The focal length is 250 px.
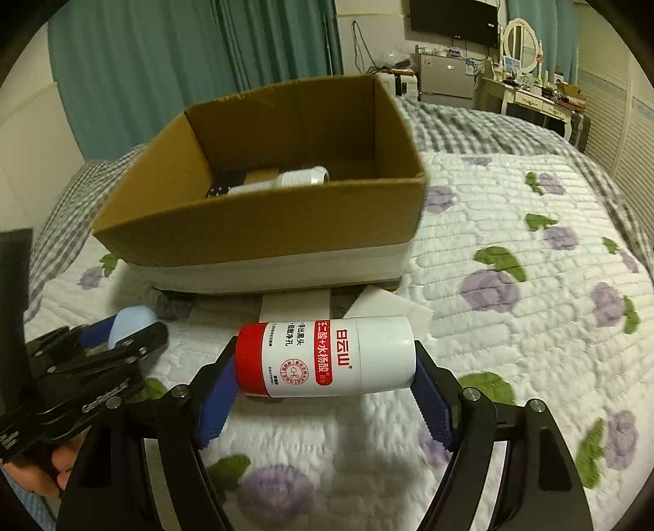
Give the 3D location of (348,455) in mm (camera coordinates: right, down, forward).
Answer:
(13, 103, 116)

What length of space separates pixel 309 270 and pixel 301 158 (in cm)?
18.8

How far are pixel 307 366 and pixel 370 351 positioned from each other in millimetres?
26

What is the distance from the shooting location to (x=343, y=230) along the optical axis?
0.410 ft

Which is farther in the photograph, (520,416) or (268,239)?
(268,239)

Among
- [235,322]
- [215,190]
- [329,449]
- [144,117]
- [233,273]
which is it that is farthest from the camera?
[144,117]

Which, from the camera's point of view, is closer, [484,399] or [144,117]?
[484,399]

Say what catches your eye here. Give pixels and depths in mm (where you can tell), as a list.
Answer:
- mirror (523, 45)
- white bottle (294, 178): 208 mm
- red cap (251, 359): 99 mm

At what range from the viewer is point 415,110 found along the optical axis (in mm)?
357

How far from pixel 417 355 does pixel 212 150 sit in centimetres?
30.4

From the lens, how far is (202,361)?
0.171m

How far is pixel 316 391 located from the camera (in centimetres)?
9.9

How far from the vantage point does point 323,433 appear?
5.04 inches

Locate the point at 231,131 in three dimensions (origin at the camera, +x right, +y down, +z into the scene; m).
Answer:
(-0.110, -0.164, 0.243)

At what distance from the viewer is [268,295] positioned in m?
0.186

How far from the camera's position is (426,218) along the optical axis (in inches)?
8.63

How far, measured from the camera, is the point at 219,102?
0.690 feet

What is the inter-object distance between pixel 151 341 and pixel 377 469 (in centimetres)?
17.4
